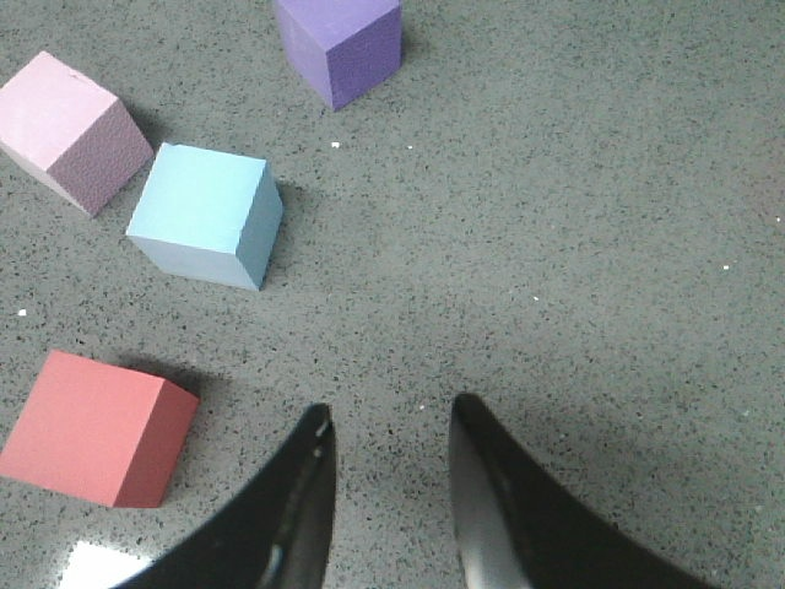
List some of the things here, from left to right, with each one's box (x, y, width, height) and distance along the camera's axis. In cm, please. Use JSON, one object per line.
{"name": "pink cube", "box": [0, 52, 152, 164], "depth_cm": 34.6}
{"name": "pink cube", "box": [0, 351, 199, 156], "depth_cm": 28.9}
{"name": "light blue cube", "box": [126, 144, 157, 146], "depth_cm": 32.9}
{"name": "purple cube", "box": [275, 0, 127, 110], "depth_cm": 38.0}

